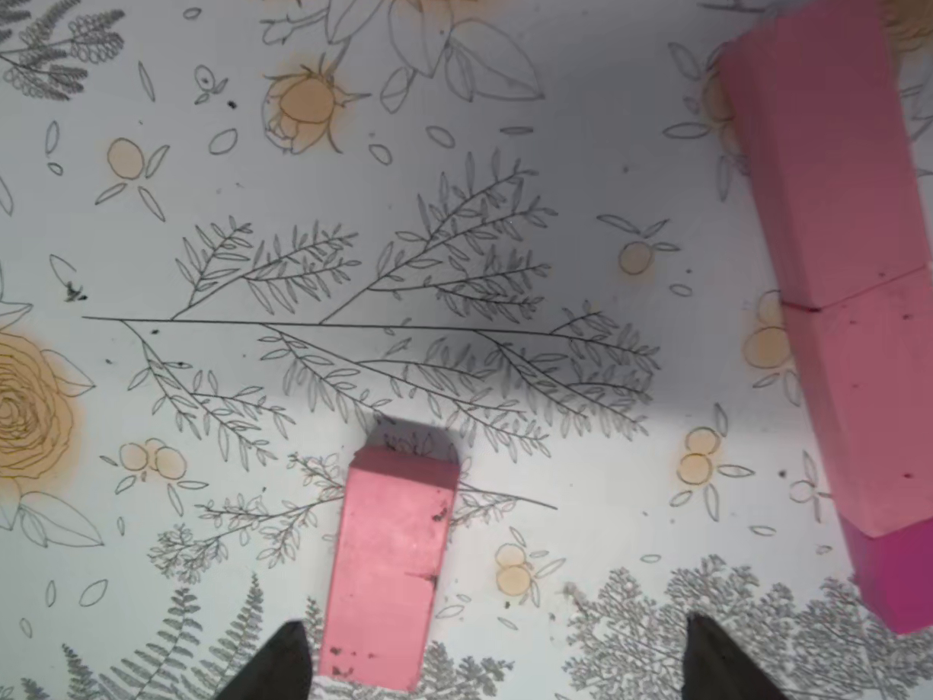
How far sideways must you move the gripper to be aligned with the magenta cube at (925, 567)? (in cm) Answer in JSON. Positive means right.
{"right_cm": 11.3}
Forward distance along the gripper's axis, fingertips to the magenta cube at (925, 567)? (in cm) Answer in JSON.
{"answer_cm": 3.6}
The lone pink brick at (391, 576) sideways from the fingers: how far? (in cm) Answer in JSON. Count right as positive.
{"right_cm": -2.8}
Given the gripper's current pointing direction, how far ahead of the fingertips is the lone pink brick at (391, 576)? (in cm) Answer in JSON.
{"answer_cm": 3.6}
